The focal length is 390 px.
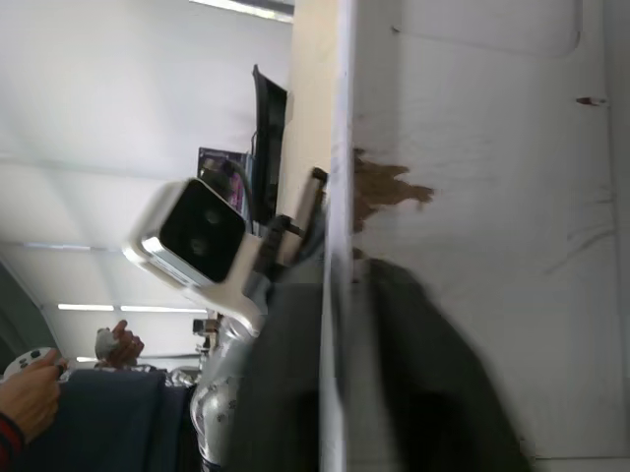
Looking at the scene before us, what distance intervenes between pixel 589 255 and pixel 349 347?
0.282 feet

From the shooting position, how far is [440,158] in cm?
11.3

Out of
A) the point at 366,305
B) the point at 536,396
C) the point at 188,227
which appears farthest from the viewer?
the point at 188,227

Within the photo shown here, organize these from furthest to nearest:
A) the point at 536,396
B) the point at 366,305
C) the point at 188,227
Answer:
the point at 188,227, the point at 536,396, the point at 366,305

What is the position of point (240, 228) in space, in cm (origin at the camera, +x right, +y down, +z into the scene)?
(-3.5, -0.3, 20.0)

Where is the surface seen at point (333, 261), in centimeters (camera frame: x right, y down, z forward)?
(0.6, 0.6, 9.7)

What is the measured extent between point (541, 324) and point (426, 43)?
88 millimetres

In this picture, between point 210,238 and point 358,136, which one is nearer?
point 358,136

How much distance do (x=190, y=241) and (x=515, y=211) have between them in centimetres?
13.5

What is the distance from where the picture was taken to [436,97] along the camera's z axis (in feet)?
0.38

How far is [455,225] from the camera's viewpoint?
109 mm

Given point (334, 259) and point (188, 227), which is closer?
point (334, 259)

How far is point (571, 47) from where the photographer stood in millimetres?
124

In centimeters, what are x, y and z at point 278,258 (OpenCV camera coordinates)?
(-1.7, 1.2, 20.5)

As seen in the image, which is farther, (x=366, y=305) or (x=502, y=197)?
(x=502, y=197)

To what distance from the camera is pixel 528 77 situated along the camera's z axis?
0.395 ft

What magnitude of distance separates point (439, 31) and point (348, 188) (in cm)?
5.9

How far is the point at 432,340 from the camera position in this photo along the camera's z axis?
68mm

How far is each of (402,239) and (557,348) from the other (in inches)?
2.15

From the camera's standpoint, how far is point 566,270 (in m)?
0.11

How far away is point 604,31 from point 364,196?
0.335 feet

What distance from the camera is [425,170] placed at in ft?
0.36

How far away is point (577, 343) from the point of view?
110 millimetres
